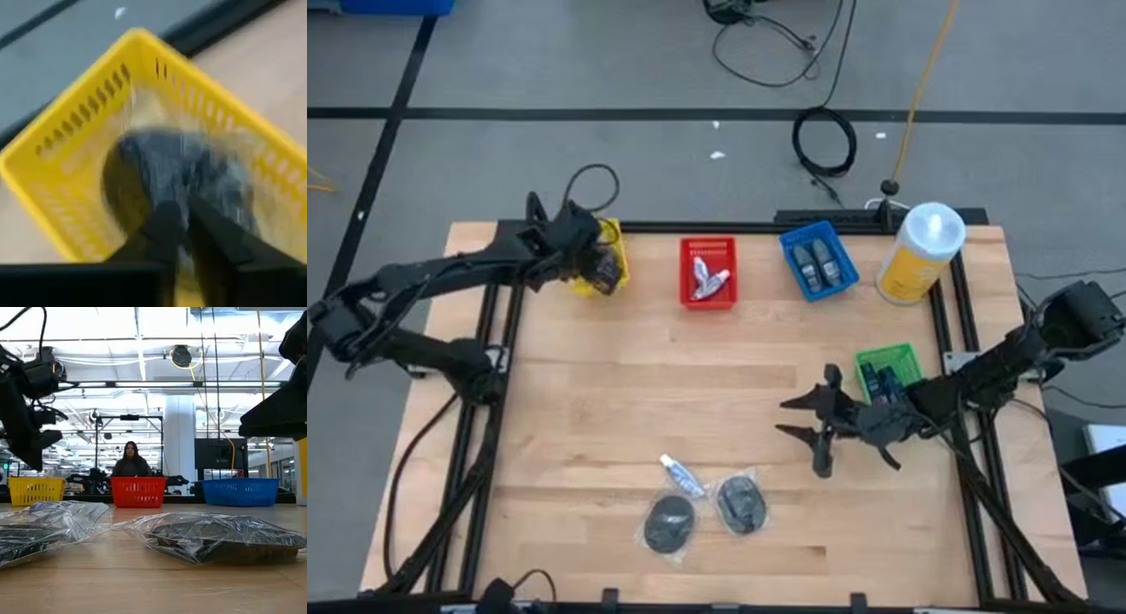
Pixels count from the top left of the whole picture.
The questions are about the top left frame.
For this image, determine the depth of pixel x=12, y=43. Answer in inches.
45
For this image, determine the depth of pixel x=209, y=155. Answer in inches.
5
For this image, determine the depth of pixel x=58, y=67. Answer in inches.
43
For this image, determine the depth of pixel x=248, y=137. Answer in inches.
6
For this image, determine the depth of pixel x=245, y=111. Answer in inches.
5
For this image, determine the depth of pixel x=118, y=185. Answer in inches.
6
